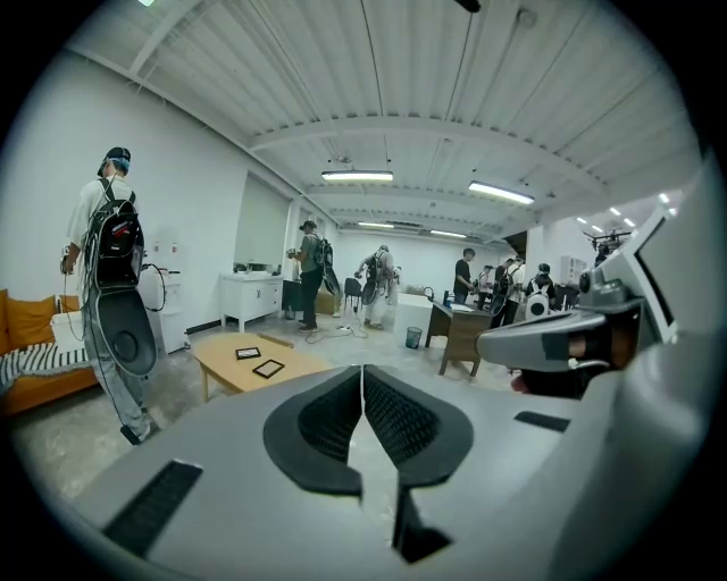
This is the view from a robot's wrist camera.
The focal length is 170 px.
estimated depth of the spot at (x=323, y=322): 3.030 m.
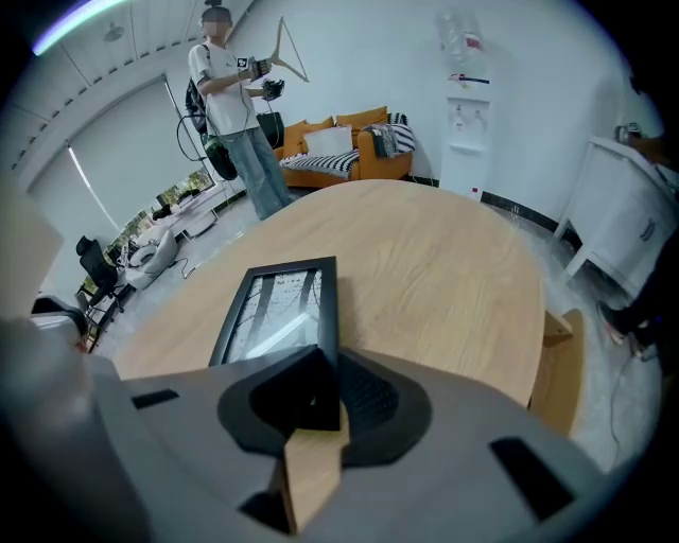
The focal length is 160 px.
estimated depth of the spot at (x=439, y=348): 0.117 m.
